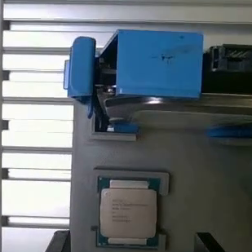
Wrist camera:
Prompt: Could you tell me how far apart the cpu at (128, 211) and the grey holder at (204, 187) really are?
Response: 64 millimeters.

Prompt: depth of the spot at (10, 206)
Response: 256 millimeters.

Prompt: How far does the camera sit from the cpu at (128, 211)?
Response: 237 millimeters.

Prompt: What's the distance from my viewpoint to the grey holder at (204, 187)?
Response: 253 millimeters.

